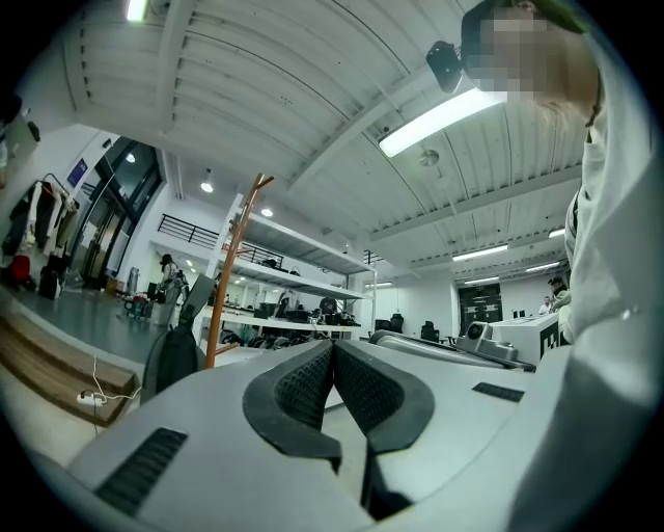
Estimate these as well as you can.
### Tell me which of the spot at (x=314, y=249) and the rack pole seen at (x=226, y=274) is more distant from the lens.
spot at (x=314, y=249)

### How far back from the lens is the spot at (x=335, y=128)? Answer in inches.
52.9

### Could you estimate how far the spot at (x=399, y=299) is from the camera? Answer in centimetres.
544.2

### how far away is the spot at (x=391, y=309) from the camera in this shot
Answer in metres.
5.586

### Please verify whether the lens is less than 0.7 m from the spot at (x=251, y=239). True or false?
false

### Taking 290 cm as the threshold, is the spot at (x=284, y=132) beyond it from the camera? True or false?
false

